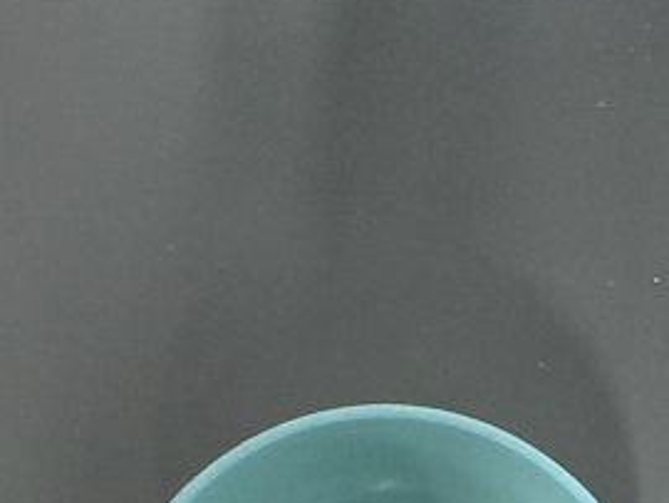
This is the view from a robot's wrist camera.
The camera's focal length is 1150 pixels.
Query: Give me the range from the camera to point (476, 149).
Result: 334 millimetres
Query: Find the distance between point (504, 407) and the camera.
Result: 333 millimetres
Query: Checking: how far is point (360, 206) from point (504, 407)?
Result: 71 millimetres
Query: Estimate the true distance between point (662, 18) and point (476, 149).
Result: 68 millimetres
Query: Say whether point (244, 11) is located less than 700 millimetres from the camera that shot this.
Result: yes
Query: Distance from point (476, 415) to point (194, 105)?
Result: 123 millimetres
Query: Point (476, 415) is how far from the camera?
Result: 334 millimetres
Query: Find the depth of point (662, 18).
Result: 327 millimetres
